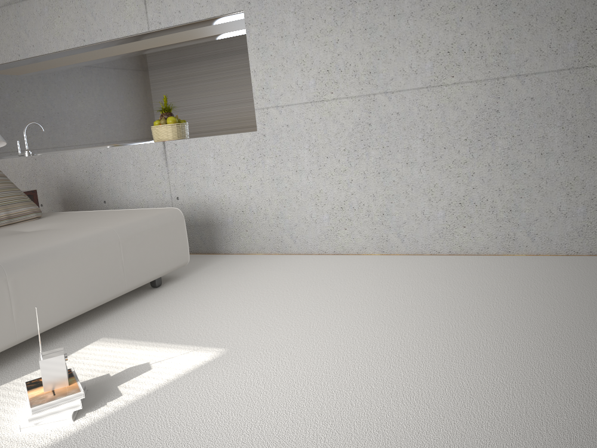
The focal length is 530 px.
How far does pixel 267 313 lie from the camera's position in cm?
299

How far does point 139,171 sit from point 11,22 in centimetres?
206

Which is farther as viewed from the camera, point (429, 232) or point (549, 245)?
point (429, 232)

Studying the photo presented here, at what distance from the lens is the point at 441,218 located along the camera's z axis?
3749 millimetres

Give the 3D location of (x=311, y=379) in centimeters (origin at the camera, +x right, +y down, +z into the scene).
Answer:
(5, 62, 219)

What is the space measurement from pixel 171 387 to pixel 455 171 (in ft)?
7.77

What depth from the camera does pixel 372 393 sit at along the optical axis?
2026 mm

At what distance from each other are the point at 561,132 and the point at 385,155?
1152 mm

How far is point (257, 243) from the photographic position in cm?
441

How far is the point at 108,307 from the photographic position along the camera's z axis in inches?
135

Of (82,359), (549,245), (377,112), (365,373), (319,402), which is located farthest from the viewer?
(377,112)

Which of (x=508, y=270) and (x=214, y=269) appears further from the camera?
(x=214, y=269)

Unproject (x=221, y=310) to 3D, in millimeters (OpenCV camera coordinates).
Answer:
(-452, 501, 3139)

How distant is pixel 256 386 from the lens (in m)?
2.18

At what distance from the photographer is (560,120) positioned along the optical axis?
10.8ft

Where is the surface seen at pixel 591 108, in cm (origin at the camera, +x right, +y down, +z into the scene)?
(181, -71, 322)

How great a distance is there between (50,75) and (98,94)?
0.92 m

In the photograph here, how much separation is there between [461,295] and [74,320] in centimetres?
228

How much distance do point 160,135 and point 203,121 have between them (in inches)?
172

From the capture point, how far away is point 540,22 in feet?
10.6

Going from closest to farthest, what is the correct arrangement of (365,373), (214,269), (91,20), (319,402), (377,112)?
(319,402), (365,373), (377,112), (214,269), (91,20)

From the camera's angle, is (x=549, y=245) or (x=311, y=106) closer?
(x=549, y=245)

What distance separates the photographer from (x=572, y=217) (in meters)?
3.40
